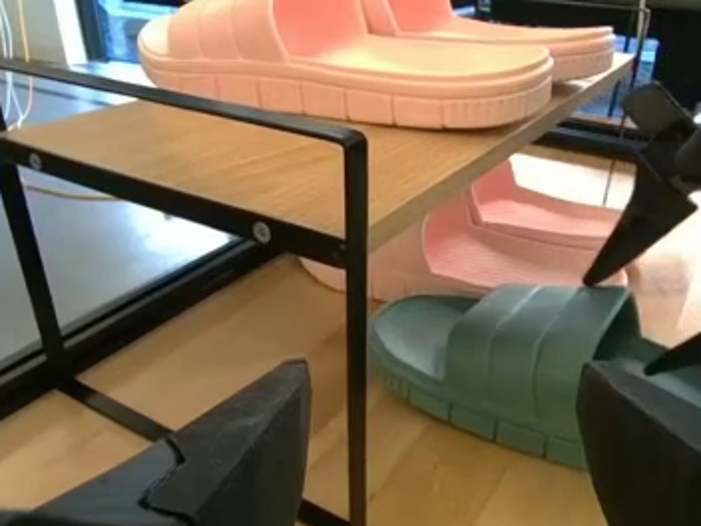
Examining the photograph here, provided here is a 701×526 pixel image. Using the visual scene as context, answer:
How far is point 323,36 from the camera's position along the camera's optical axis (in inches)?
13.77

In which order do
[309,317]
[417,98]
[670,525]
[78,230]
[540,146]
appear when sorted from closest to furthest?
[670,525], [417,98], [309,317], [540,146], [78,230]

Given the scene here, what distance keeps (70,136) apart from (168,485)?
262 millimetres

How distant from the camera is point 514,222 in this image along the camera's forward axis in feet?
1.706

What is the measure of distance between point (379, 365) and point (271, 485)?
0.272 meters

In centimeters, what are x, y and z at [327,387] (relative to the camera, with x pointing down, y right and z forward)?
(6.9, -1.2, 35.9)

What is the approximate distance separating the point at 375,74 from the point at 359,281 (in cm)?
11.7

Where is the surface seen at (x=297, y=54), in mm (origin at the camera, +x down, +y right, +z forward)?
(-105, -26, 331)

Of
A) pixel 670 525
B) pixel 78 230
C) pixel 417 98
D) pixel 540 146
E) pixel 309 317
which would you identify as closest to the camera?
pixel 670 525

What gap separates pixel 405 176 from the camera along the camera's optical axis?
9.48 inches

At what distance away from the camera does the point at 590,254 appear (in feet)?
1.474

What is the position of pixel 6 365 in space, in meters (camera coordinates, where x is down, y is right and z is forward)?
(0.055, -0.184, 0.355)

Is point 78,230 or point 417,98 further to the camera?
point 78,230

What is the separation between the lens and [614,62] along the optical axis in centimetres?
36.2

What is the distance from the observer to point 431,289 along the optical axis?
0.427 m

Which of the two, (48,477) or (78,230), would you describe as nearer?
(48,477)

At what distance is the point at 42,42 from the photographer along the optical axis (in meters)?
4.092

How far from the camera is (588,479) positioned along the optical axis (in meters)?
0.296

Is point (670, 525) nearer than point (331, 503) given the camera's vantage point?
Yes

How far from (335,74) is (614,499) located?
237 mm

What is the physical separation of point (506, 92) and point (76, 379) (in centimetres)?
27.9

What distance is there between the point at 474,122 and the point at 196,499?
23.8 centimetres

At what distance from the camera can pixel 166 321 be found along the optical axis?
426 millimetres
